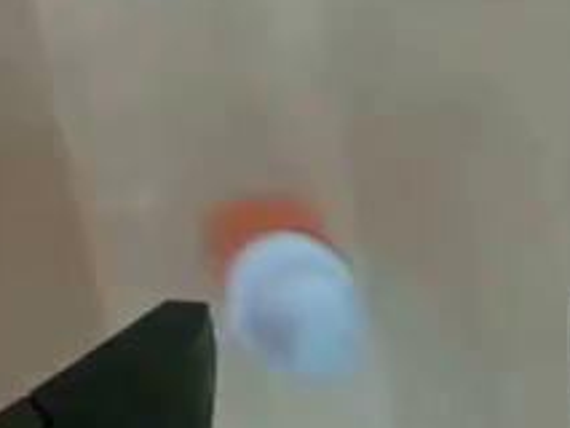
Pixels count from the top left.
i need the depth for the spot at pixel column 341, row 252
Reply in plain English.
Somewhere near 159 mm.

How far into the scene is the spot at pixel column 236, row 193, counting from the camera? Reply in plain English.
I'd estimate 154 mm.

how far is it the spot at pixel column 121, row 196 to the spot at pixel column 236, row 193
Reply in plain English.
Roughly 20 mm in a straight line.

Depth comparison between the spot at pixel column 14, row 426 and the spot at pixel column 488, row 30: which is farther? Reply in plain English.
The more distant is the spot at pixel column 488, row 30.

